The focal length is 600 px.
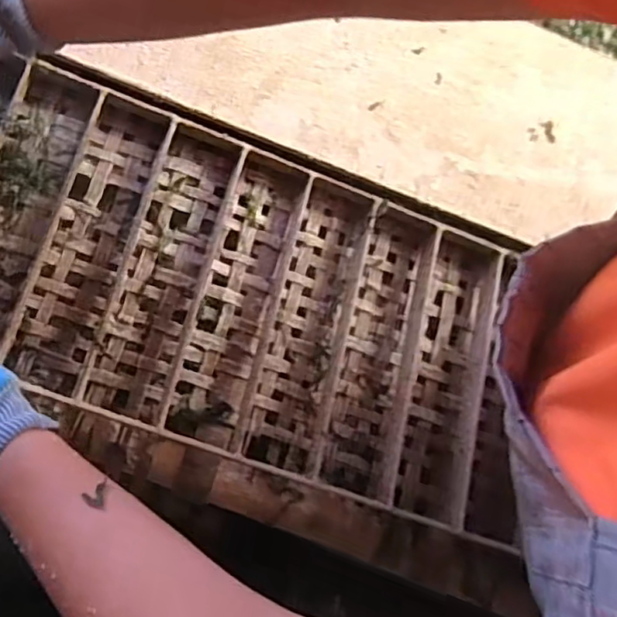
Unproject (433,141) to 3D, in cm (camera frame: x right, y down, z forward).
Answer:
(10.0, -14.8, 54.4)

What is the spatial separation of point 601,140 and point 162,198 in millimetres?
421

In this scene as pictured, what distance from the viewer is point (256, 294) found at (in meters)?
0.479

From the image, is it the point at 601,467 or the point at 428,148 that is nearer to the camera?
the point at 601,467

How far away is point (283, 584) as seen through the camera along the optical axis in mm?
498

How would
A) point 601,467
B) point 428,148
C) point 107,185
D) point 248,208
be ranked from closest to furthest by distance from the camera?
point 601,467 → point 107,185 → point 248,208 → point 428,148

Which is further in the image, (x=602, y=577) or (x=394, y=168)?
(x=394, y=168)

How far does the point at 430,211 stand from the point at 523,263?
0.774 feet

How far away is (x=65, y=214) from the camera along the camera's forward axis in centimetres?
41.9

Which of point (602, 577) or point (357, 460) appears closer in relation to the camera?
point (602, 577)

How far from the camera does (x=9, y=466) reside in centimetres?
32.6

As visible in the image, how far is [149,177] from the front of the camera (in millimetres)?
451

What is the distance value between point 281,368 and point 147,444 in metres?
0.119

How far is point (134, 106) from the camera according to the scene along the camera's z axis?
1.435ft

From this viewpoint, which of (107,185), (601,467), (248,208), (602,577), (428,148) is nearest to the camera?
(602,577)

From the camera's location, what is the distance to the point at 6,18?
0.285 meters

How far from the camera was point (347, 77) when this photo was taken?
0.521 metres

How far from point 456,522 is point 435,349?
12.9 cm

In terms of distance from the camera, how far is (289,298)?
1.622ft

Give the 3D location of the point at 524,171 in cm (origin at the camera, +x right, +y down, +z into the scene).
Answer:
(17.9, -12.7, 58.1)

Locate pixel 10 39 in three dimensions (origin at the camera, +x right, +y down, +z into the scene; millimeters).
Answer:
(-167, -153, 294)

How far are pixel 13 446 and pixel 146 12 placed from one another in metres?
0.261

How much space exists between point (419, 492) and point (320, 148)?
282mm
